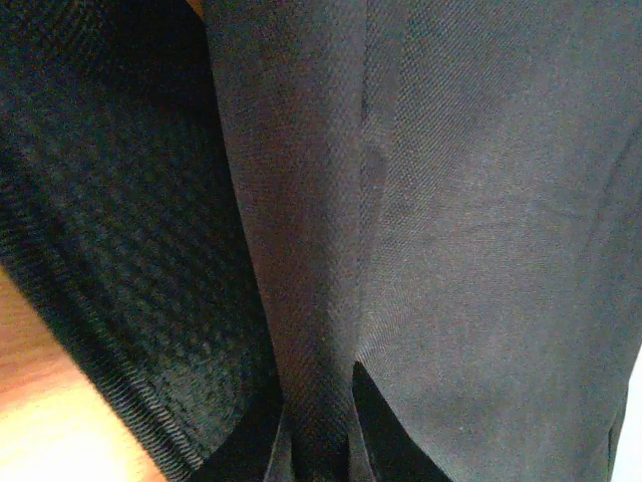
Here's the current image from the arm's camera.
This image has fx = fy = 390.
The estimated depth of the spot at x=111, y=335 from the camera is 0.095 metres.
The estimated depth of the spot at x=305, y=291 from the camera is 0.079 metres.
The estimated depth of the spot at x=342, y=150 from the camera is 0.082 metres.
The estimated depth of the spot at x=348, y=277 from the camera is 0.083 metres.
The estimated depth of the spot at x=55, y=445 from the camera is 0.094 metres.
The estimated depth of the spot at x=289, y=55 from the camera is 0.076 metres.
